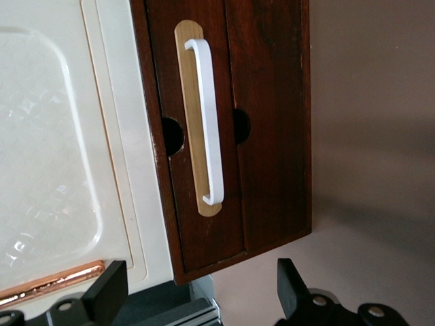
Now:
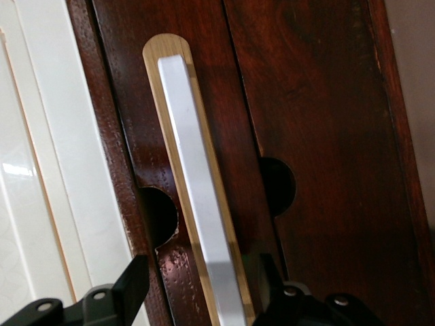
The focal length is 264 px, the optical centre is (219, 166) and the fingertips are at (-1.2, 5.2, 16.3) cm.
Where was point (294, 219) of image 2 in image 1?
[247, 147]
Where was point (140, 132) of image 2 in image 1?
[167, 81]
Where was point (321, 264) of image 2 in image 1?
[258, 174]
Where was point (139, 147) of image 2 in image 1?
[165, 91]
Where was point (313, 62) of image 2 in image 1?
[269, 56]
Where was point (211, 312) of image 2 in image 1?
[198, 197]
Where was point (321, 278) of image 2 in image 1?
[257, 181]
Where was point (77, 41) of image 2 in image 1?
[131, 10]
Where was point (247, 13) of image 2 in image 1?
[238, 17]
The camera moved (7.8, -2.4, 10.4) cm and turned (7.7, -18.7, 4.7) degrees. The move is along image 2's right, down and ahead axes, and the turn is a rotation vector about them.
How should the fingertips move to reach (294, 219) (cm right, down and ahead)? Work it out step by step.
Same point in image 1: (247, 147)
Lens distortion: small
With the camera's turn undone = (247, 147) rotated by (-7.7, 18.7, -4.7) degrees = (340, 176)
Shift in x = 340 - 294 = 46 px
Pixels from centre = 340 - 219 = 121 px
Depth = (focal length * move right - pixels from centre * move ahead) / shift = (264 * 7.8 - 121 * 10.4) / 46 = (2059.2 - 1258.4) / 46 = 800.8 / 46 = 17.4 cm
Right of the camera = (x - centre x) * depth / focal length = (294 - 219) * 17.4 / 264 = 4.9 cm
Down from the camera = (y - centre y) * depth / focal length = (219 - 166) * 17.4 / 264 = 3.5 cm
From the fingertips = (right, down, depth) - fingertips = (4.9, 3.5, 17.4) - (-1.2, 5.2, 16.3) = (6.1, -1.7, 1.1) cm
Between the fingers? no
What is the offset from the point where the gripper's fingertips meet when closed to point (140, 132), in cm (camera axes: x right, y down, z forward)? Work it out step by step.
Same point in image 1: (167, 81)
Lens distortion: small
With the camera's turn undone = (167, 81) rotated by (-7.7, 18.7, -4.7) degrees = (249, 121)
Shift in x = 249 - 140 = 109 px
Pixels from centre = 249 - 219 = 30 px
Depth = (focal length * move right - pixels from centre * move ahead) / shift = (264 * 7.8 - 30 * 10.4) / 109 = (2059.2 - 312) / 109 = 1747.2 / 109 = 16.0 cm
Right of the camera = (x - centre x) * depth / focal length = (140 - 219) * 16.0 / 264 = -4.8 cm
Down from the camera = (y - centre y) * depth / focal length = (132 - 166) * 16.0 / 264 = -2.1 cm
From the fingertips = (right, down, depth) - fingertips = (-4.8, -2.1, 16.0) - (-1.2, 5.2, 16.3) = (-3.6, -7.3, -0.3) cm
Between the fingers? no
